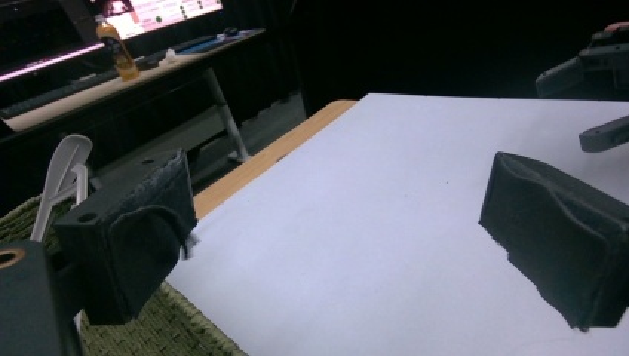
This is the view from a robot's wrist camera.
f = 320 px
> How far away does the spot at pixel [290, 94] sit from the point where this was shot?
Around 2.720 m.
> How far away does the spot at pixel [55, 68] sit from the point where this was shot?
Around 1.369 m.
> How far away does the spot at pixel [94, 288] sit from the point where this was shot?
Around 0.064 m.
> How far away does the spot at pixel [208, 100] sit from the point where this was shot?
Around 1.837 m.
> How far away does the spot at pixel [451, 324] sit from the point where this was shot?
Around 0.249 m.
